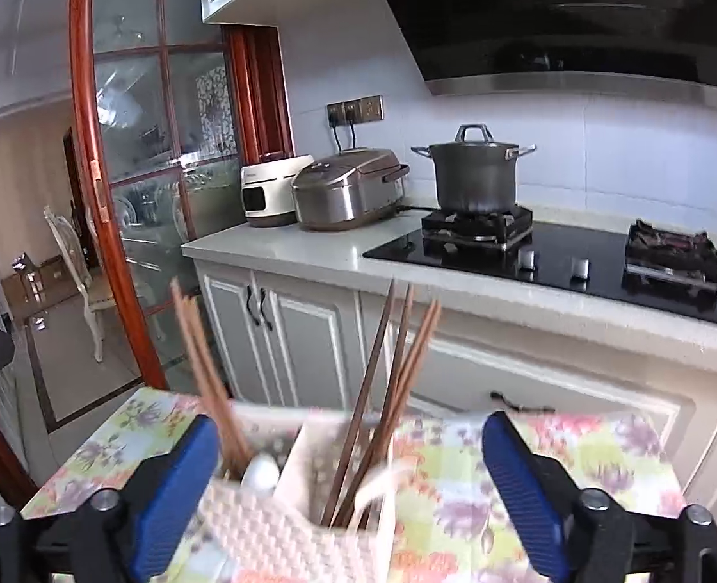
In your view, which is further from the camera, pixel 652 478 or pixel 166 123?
pixel 166 123

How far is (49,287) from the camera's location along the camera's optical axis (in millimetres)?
4283

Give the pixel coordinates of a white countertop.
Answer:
[284, 244]

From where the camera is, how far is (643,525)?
6.1 centimetres

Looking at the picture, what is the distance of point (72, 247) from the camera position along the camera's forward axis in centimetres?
214.4

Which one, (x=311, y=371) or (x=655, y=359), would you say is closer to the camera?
(x=655, y=359)

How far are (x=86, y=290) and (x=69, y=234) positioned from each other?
0.42m

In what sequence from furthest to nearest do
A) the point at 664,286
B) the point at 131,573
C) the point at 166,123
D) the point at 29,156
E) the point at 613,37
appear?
the point at 29,156 → the point at 166,123 → the point at 613,37 → the point at 664,286 → the point at 131,573

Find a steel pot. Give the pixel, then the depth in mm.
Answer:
[473,170], 787 mm

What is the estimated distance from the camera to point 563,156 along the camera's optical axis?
3.114 ft

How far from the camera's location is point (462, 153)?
78.2 centimetres

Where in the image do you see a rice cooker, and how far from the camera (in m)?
(352,190), 1.073 m

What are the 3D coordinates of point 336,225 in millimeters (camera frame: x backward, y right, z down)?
(-1106, -62, -187)

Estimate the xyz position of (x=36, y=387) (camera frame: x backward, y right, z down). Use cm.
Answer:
(-202.2, -225.6, 63.0)

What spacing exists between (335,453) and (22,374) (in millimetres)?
3290

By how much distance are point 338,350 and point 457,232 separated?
39.5 centimetres

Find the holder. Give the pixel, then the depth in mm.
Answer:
[298, 525], 235 mm

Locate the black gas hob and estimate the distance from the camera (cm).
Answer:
(572, 266), 61.0 cm

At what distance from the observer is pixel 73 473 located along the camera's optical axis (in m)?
0.41

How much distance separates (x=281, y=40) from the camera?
1430 millimetres

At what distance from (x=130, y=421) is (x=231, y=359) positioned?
0.87 metres

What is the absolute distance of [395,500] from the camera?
37.1cm
